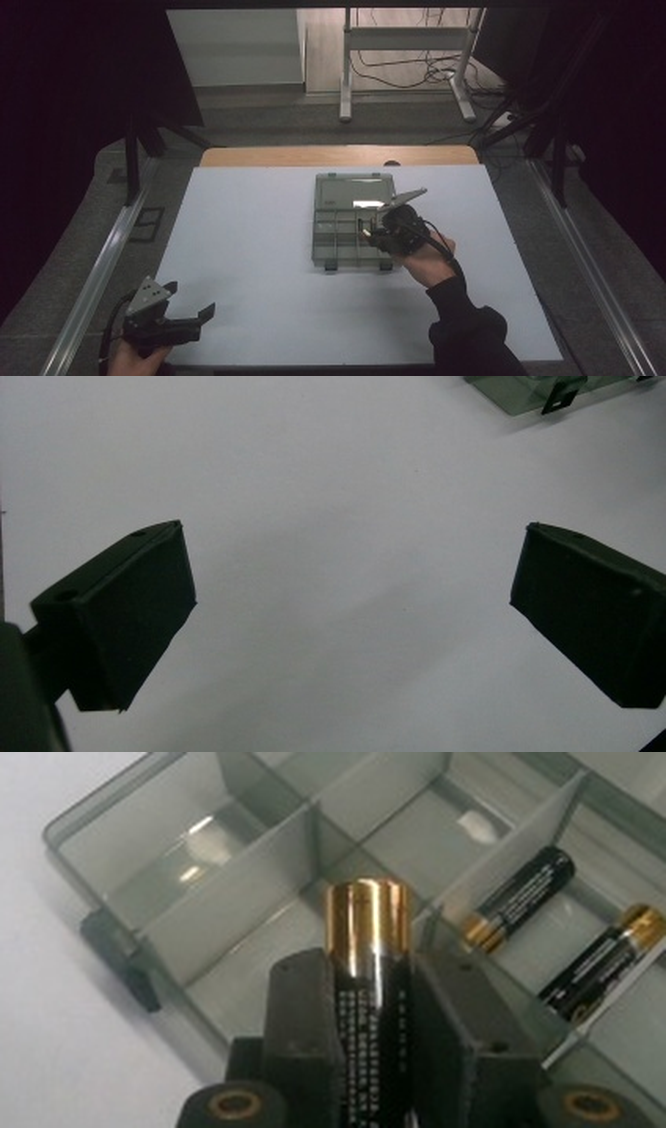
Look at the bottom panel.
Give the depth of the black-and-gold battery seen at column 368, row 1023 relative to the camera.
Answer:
~4.0 inches
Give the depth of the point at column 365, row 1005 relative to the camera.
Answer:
~4.1 inches
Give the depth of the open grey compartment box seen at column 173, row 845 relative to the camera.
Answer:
~9.1 inches
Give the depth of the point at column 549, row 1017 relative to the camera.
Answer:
~6.3 inches
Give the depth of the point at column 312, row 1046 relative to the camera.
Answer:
~3.1 inches
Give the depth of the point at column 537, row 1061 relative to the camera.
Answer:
~3.0 inches
